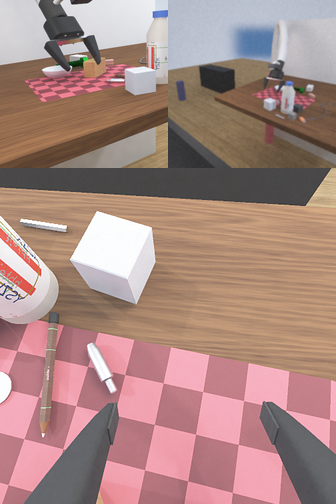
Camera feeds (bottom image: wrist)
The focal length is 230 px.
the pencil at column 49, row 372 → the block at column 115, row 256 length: 9.8 cm
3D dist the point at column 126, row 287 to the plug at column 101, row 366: 6.1 cm
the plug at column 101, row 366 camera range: 16.8 cm
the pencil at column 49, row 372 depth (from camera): 17.1 cm
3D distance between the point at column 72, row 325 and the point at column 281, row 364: 16.8 cm
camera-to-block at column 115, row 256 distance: 15.6 cm
